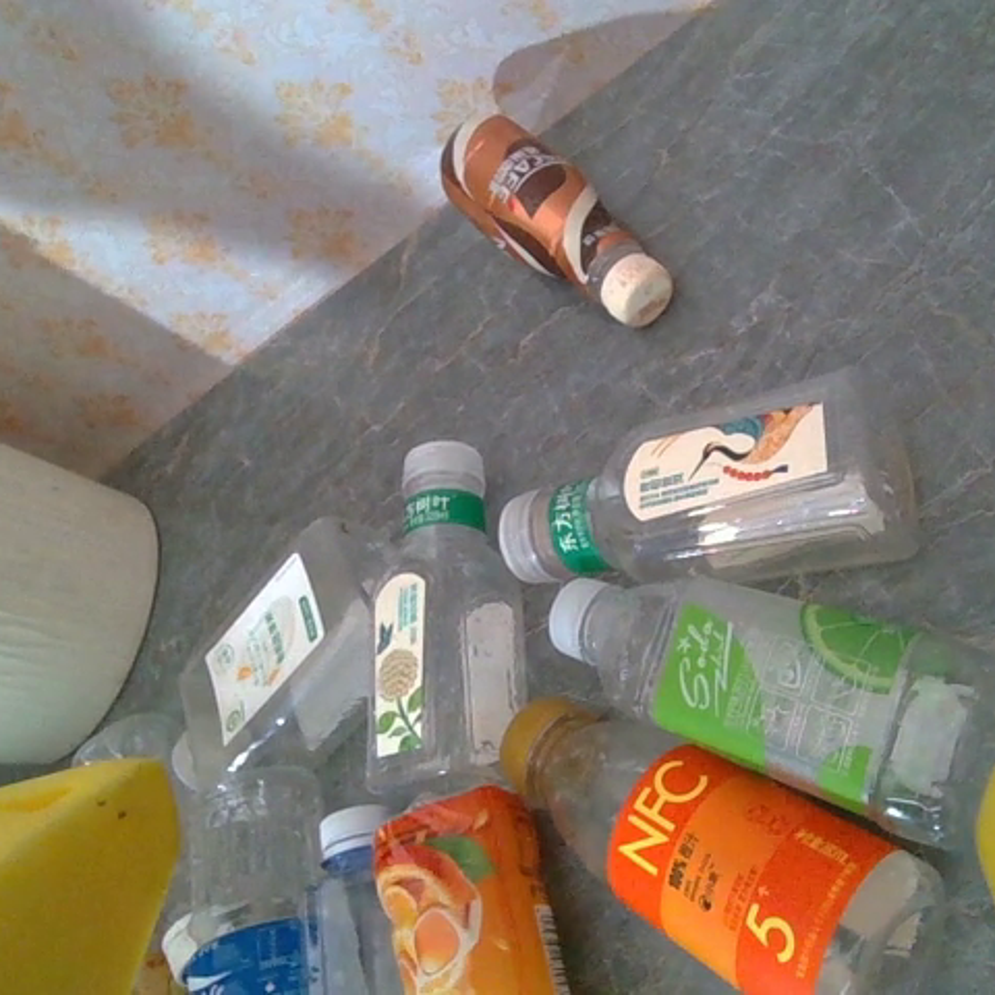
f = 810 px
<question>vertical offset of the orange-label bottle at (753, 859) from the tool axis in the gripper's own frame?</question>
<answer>down by 0.122 m</answer>
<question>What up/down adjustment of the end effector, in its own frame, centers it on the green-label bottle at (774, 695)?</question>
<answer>down by 0.088 m</answer>
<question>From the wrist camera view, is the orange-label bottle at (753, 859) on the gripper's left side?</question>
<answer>no</answer>
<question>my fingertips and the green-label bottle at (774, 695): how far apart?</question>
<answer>0.162 m</answer>
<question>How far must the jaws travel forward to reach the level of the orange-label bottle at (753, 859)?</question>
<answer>0.092 m</answer>
